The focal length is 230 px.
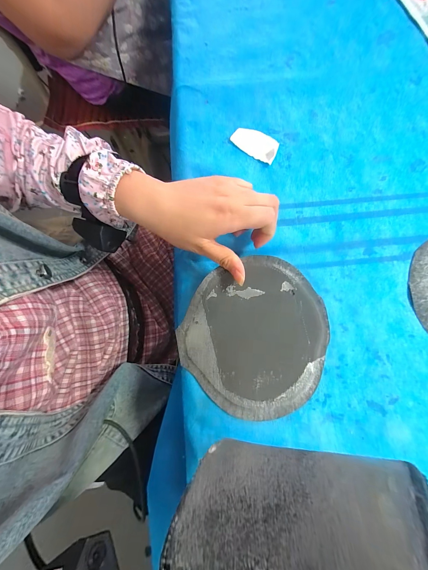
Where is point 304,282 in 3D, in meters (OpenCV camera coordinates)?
(0.089, -0.004, 0.222)

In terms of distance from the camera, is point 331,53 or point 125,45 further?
point 125,45

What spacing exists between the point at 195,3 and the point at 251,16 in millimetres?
92

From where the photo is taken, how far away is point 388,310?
0.24 metres

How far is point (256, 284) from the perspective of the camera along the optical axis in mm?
223

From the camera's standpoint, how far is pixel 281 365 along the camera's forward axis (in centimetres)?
22.9

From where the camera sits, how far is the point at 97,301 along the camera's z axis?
0.32 meters

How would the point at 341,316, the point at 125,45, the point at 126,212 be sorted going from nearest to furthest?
the point at 126,212
the point at 341,316
the point at 125,45

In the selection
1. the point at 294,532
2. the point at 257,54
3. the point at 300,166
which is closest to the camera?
the point at 294,532

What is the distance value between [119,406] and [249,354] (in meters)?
0.22

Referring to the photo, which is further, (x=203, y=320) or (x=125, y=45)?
(x=125, y=45)

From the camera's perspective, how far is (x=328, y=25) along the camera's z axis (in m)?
0.32

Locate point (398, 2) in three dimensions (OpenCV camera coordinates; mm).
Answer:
(297, -455, 318)

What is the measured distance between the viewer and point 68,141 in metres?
0.23

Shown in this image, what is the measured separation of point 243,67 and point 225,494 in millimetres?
462

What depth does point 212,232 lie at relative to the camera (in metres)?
0.20

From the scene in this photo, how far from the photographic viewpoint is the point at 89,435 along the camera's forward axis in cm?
23.9

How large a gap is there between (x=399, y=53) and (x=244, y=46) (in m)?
0.23

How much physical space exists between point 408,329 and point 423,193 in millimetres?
168

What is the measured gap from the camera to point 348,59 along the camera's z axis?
12.26 inches

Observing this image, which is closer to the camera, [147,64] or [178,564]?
[178,564]

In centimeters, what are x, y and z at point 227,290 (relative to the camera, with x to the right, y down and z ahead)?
(1.3, 0.3, 22.4)

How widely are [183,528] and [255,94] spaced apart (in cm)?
41.9
